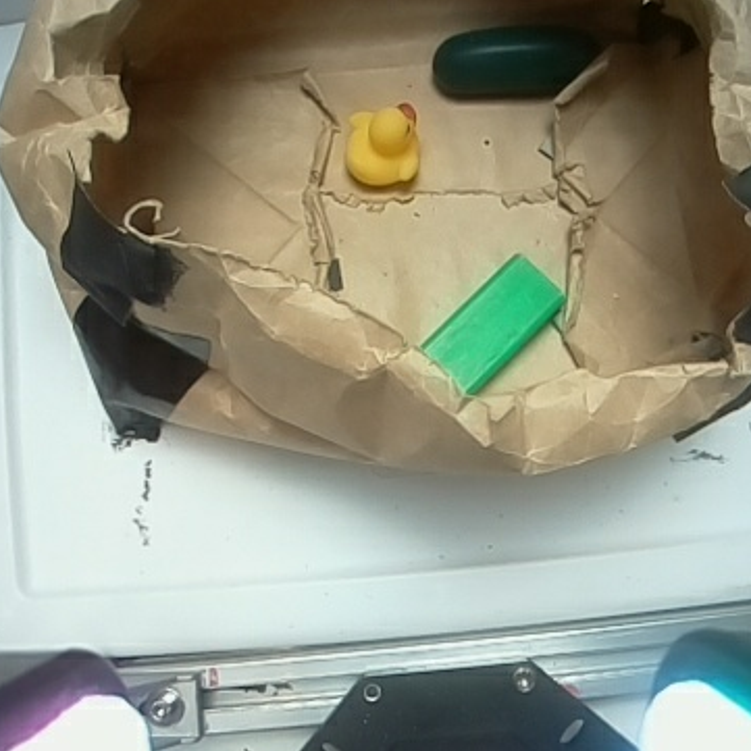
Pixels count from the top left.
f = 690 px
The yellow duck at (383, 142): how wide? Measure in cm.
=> 3.1
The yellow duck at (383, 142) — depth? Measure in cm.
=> 28.6
